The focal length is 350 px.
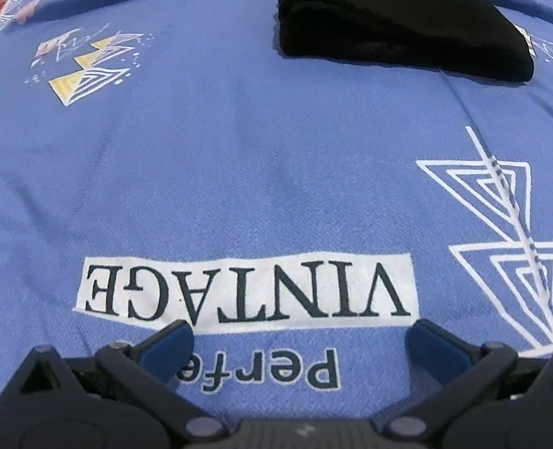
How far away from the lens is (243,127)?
0.205 meters

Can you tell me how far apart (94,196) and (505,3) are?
0.558m

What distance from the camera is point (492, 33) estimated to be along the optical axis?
20.7 cm

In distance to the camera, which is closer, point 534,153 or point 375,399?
point 375,399

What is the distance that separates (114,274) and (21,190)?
113 millimetres

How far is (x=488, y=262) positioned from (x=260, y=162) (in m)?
0.130

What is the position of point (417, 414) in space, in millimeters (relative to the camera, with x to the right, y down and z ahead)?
(27, 38, 56)

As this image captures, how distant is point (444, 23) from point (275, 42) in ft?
0.467

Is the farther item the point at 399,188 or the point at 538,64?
the point at 538,64

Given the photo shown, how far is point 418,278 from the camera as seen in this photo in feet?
0.468

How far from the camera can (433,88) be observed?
0.726 ft

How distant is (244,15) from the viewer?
0.307 metres

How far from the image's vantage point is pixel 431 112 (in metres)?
0.206

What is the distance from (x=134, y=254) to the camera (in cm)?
15.8

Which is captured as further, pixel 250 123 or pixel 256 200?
pixel 250 123

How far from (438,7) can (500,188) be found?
0.172m

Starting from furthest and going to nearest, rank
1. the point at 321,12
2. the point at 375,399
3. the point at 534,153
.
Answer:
the point at 321,12, the point at 534,153, the point at 375,399

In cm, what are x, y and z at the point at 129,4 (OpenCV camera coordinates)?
(-20.8, -30.2, 37.1)

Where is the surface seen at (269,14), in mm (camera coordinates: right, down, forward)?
(-12, -215, 305)

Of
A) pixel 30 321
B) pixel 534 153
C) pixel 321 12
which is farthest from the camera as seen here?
pixel 321 12

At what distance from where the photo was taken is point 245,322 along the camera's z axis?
13.7 centimetres

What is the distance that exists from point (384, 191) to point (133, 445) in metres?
0.158

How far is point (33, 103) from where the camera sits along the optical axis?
0.803ft
